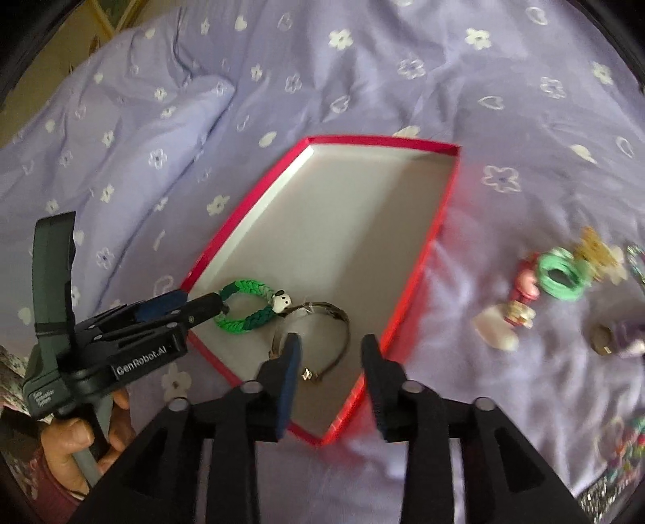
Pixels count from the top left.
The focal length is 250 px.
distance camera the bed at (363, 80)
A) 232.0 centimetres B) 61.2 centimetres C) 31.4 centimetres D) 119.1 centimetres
C)
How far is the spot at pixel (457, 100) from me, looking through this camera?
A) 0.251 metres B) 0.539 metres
A)
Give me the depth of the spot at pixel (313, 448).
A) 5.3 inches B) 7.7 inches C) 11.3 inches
A)
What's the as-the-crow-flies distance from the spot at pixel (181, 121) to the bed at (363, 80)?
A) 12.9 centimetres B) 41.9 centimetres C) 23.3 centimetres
B)
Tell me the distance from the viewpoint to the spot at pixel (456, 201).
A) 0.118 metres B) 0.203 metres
B)
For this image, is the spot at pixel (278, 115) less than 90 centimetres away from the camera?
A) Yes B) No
A)
